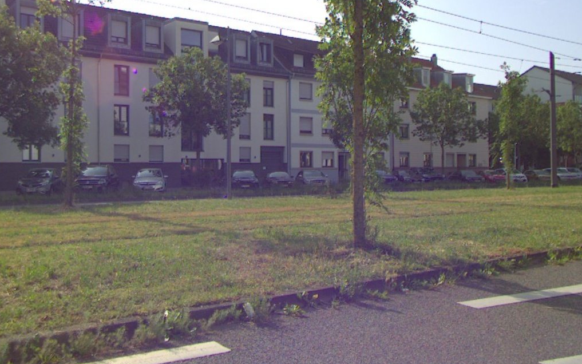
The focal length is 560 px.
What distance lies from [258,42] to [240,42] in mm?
2692

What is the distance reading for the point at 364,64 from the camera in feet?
27.6

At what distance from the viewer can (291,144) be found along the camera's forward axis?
51645 millimetres

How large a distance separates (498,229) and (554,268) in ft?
7.65

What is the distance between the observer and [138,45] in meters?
41.0

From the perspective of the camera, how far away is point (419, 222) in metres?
11.4

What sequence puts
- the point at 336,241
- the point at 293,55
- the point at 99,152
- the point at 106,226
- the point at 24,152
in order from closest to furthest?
the point at 336,241 → the point at 106,226 → the point at 24,152 → the point at 99,152 → the point at 293,55

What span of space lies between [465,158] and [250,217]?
6270 cm

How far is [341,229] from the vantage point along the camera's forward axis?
9.39 meters

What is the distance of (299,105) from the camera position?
5223 cm

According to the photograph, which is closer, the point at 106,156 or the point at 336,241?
the point at 336,241

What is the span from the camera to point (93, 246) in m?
7.57

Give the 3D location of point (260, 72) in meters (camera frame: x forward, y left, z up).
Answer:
(48.86, 2.72, 9.10)

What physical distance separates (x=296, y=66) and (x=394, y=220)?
41.6 meters

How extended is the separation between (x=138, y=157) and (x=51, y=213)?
2878cm

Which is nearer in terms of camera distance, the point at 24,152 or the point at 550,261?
the point at 550,261

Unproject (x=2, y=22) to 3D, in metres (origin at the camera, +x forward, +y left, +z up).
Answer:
(23.52, 13.02, 6.95)

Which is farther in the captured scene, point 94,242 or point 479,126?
point 479,126

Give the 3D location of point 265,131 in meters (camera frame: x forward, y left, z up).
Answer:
(50.27, 2.30, 4.33)

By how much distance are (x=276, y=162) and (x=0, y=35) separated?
31005 millimetres

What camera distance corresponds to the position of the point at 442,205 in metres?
16.4

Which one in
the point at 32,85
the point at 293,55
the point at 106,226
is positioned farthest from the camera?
the point at 293,55

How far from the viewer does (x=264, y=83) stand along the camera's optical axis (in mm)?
49608
